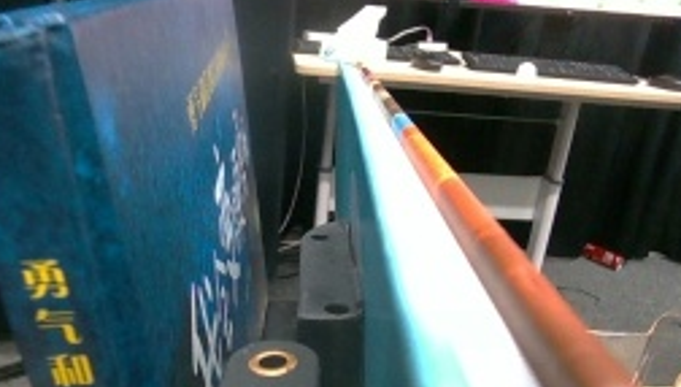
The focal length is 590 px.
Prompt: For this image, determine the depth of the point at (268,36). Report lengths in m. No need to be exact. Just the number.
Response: 1.5

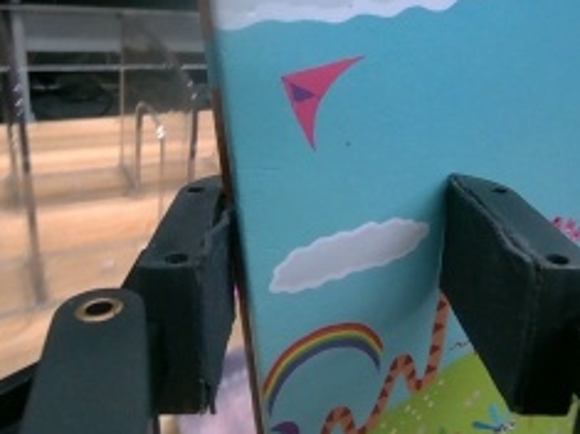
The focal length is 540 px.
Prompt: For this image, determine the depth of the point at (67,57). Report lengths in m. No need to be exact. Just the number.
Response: 0.3

